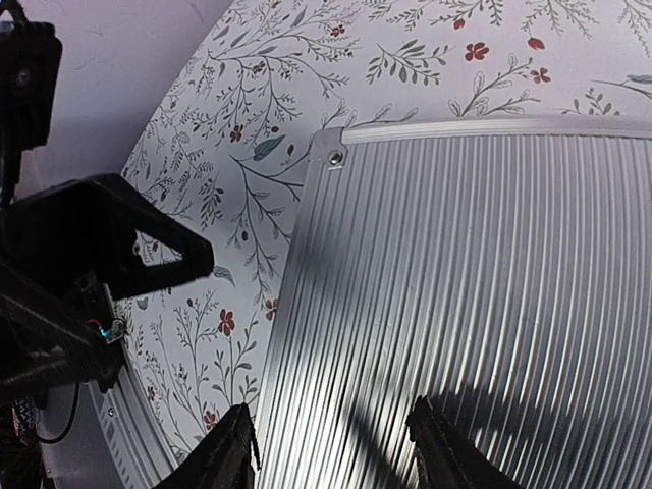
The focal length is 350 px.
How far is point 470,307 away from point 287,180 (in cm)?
17.2

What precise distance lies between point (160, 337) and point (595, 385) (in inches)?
12.29

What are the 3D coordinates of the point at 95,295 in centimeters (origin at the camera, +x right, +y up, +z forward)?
(-28.8, -6.6, 36.1)

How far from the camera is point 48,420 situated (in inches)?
18.48

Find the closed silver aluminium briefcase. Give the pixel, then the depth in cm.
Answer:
(489, 255), 9.6 cm

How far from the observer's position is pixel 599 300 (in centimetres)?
7.4

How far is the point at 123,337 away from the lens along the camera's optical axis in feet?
1.064

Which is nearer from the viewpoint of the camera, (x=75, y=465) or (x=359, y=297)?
(x=359, y=297)

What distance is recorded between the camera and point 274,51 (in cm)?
29.9

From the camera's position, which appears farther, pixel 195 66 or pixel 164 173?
pixel 195 66

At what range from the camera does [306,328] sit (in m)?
0.125

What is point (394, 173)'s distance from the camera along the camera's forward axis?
122mm

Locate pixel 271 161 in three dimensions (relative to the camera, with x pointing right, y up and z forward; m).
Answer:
(-0.042, 0.061, 0.254)

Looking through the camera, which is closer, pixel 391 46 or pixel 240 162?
pixel 391 46

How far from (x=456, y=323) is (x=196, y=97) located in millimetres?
383

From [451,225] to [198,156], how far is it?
0.282m

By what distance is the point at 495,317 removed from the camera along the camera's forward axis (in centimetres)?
9.0

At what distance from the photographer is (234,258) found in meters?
0.250
